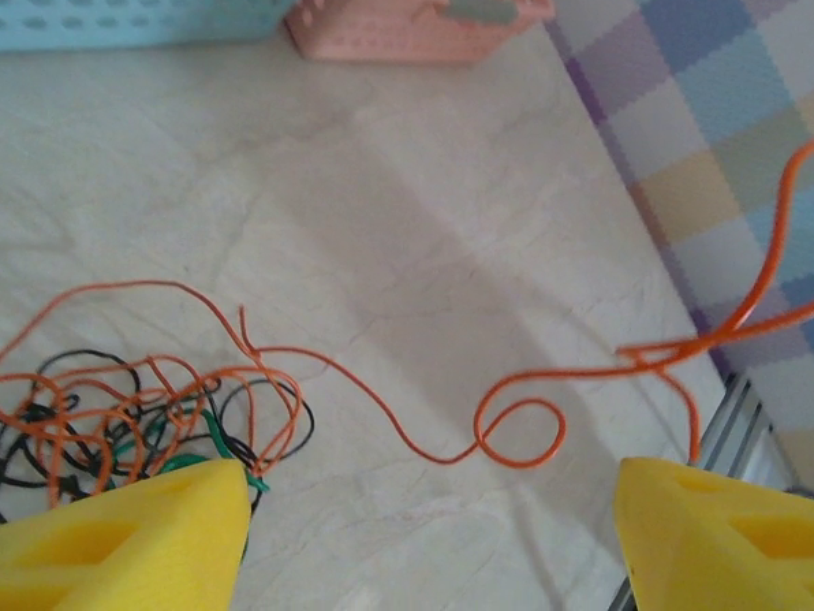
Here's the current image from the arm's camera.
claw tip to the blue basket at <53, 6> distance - 24 centimeters.
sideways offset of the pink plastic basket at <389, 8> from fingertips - Left 2 centimeters.
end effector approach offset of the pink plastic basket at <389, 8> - 29 centimeters.
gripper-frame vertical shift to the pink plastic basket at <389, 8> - Up 8 centimeters.
